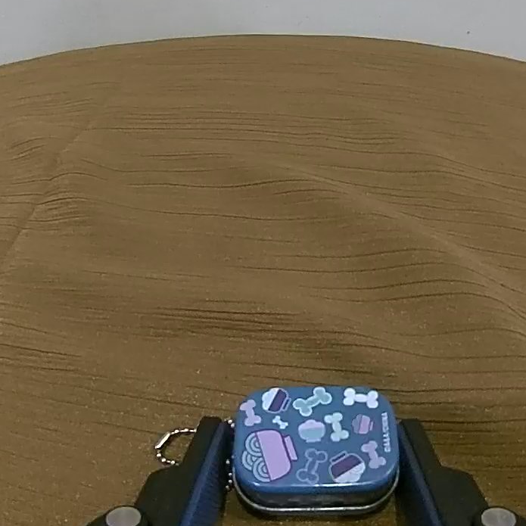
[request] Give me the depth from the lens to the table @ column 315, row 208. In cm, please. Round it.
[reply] 17 cm
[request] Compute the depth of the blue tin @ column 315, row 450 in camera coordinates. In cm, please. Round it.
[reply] 10 cm
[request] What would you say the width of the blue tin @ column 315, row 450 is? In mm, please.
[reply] 38 mm
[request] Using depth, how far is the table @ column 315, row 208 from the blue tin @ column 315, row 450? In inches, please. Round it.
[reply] 4 in
